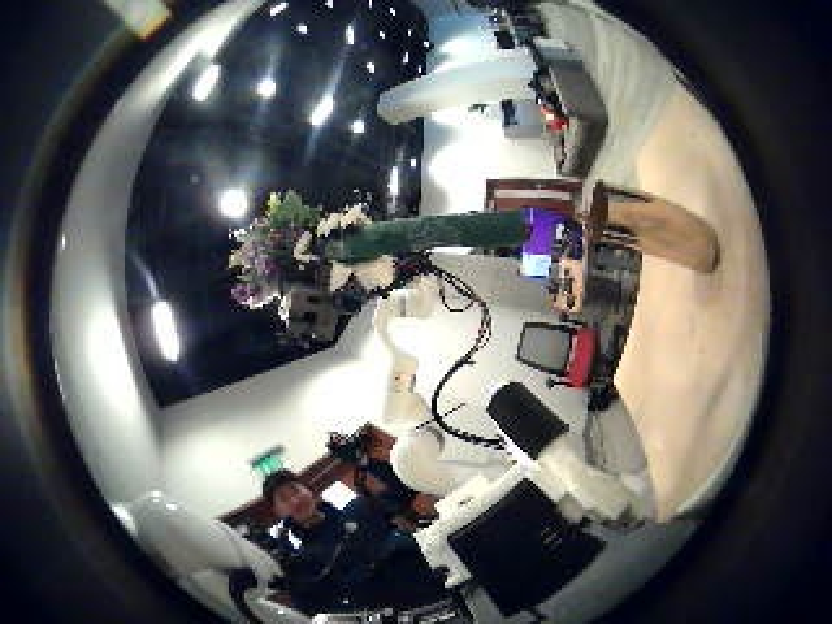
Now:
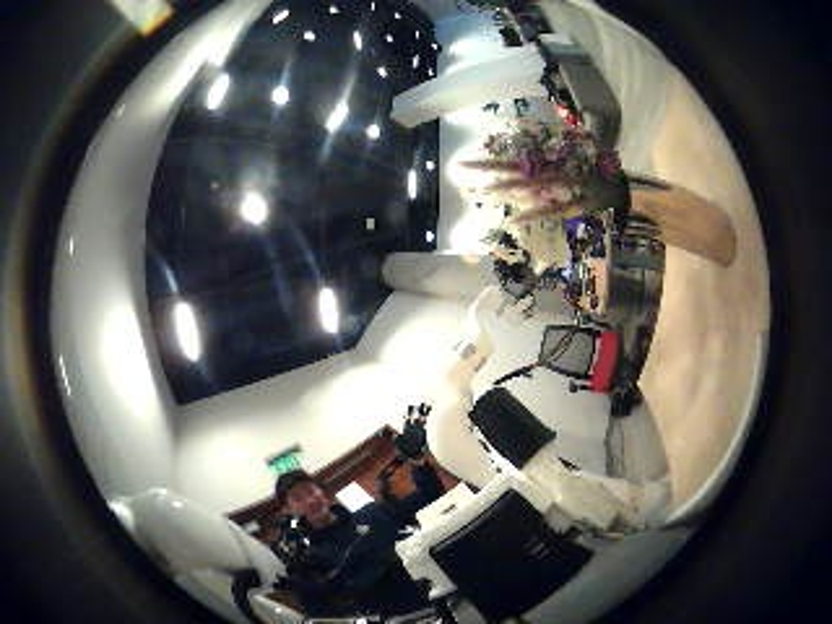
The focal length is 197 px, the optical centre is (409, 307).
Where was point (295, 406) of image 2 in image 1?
[276, 407]
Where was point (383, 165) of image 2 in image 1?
[367, 161]
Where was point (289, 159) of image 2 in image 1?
[273, 154]
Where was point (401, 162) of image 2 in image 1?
[385, 159]
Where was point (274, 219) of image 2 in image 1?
[254, 216]
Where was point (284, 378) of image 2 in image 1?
[265, 378]
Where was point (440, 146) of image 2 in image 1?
[424, 144]
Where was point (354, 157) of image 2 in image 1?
[339, 153]
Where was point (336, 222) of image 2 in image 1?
hidden
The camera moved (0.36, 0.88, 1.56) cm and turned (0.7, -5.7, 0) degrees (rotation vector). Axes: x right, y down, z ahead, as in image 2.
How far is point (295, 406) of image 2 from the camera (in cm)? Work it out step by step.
In image 1: (276, 407)
Lens distortion: too large to triangulate
Depth ≈ 203.6 cm
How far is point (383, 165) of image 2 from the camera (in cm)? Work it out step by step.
In image 1: (367, 161)
Lens distortion: too large to triangulate
Depth ≈ 312.6 cm
